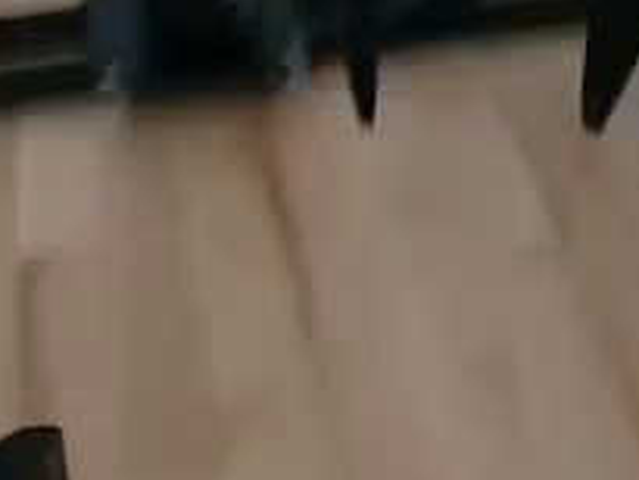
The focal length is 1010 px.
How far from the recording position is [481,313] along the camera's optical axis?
1.613ft

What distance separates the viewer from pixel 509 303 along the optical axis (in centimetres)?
49.6

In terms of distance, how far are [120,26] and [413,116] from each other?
0.176 metres

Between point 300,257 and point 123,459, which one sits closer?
point 123,459

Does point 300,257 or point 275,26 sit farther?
point 275,26

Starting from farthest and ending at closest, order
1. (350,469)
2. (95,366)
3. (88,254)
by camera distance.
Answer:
1. (88,254)
2. (95,366)
3. (350,469)

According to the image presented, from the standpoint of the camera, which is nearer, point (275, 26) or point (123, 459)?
point (123, 459)

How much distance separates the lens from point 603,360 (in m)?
0.472

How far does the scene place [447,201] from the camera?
21.35 inches

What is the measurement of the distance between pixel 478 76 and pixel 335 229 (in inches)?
5.91

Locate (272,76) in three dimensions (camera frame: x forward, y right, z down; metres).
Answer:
(0.606, -0.028, -0.096)

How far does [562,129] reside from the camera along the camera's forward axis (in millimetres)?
578

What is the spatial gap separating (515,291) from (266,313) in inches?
4.87

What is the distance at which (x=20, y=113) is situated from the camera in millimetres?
597

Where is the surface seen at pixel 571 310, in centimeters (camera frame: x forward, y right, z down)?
(49.2, 12.3, 3.5)

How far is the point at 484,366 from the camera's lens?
1.547ft

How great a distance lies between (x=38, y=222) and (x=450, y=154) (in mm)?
227

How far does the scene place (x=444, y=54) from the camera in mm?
626

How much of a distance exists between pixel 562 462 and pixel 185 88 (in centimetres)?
31.1

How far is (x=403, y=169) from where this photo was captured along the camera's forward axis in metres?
0.560

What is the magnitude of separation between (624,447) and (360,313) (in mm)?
138

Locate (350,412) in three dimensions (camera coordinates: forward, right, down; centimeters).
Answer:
(45.6, 1.4, 7.9)

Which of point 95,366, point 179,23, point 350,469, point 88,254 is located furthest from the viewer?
point 179,23
